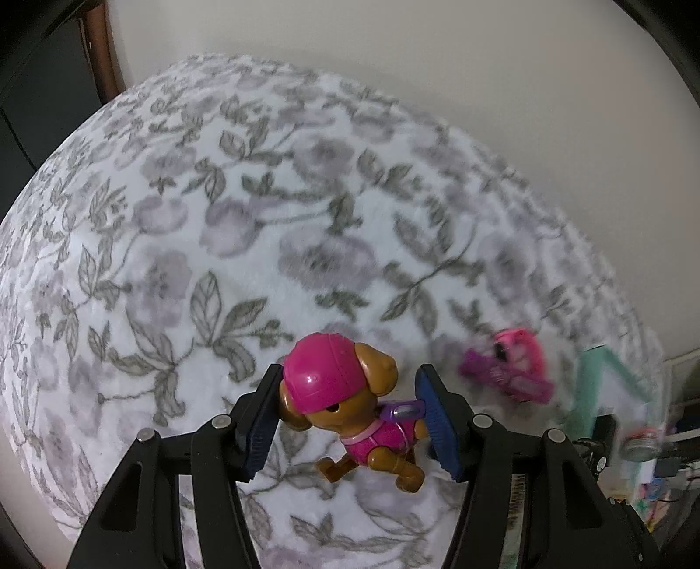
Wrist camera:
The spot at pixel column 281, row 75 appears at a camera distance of 29.5 cm.
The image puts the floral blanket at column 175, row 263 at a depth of 17.6 cm.
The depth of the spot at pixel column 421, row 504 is 14.6 cm.
